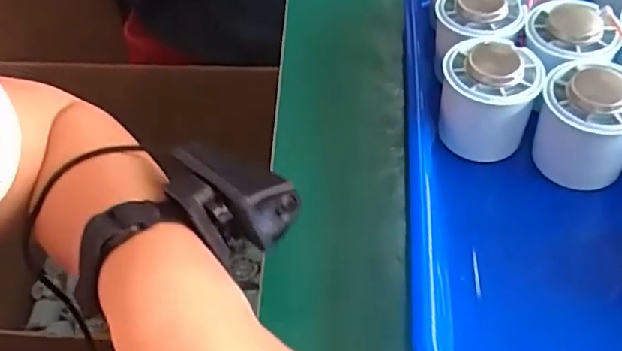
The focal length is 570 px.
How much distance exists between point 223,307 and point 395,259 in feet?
0.370

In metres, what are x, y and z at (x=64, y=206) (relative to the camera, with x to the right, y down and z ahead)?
(-0.132, 0.016, 0.317)

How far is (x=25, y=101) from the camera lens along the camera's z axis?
1.118ft

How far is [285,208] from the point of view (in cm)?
26.6

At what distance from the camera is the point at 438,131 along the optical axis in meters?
0.348

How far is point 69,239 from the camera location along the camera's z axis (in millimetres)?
333

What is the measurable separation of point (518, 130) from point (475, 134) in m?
0.026

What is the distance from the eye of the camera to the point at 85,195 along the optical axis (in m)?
0.314

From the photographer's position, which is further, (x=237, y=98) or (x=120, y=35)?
(x=120, y=35)

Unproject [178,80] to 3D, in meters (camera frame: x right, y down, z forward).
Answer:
(-0.201, -0.145, 0.877)

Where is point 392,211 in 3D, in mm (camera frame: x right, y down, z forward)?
(47, 21, 330)

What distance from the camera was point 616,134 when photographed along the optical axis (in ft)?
0.911

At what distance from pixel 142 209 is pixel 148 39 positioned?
2.430 feet

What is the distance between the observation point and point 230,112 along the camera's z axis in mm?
888

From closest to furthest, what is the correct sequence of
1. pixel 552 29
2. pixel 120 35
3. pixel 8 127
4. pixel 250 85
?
pixel 8 127 → pixel 552 29 → pixel 250 85 → pixel 120 35

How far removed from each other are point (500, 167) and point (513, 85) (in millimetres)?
56

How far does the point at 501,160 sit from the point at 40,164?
0.272 metres

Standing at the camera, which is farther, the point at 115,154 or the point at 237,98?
the point at 237,98

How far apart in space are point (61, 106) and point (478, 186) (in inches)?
10.03

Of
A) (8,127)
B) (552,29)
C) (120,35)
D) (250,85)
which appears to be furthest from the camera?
(120,35)

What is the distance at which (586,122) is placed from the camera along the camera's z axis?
285 mm

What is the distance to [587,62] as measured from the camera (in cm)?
30.9

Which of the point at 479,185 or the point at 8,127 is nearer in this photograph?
the point at 8,127
